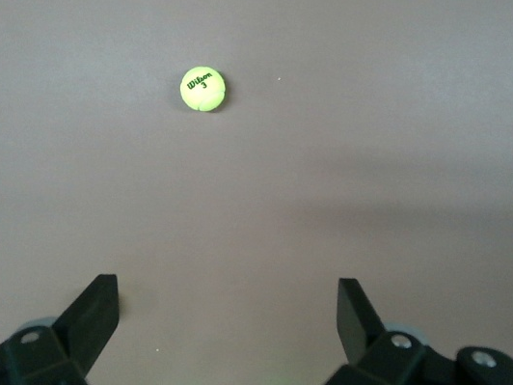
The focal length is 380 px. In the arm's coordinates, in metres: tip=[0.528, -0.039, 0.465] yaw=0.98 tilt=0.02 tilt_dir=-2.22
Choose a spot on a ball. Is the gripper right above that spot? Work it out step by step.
Ball: pixel (202, 90)
Where the gripper would land: (253, 170)
Offset right in the picture: about -0.073 m
Offset up in the picture: about 0.129 m
Picture right, in the arm's axes = (cos(yaw), sin(yaw)) = (cos(0.98), sin(0.98)) = (0.557, 0.830)
Picture up, in the arm's axes = (-sin(yaw), cos(yaw)) = (-0.830, 0.557)
Move = offset right * picture right + offset up * picture up = -0.073 * (0.557, 0.830) + 0.129 * (-0.830, 0.557) = (-0.148, 0.011) m
New position = tip + move = (0.528, -0.039) + (-0.148, 0.011) = (0.380, -0.028) m
Distance to move = sqrt((-0.148)^2 + 0.011^2) = 0.148 m
Lined up (within 0.02 m)? 0.148 >= 0.02, so no
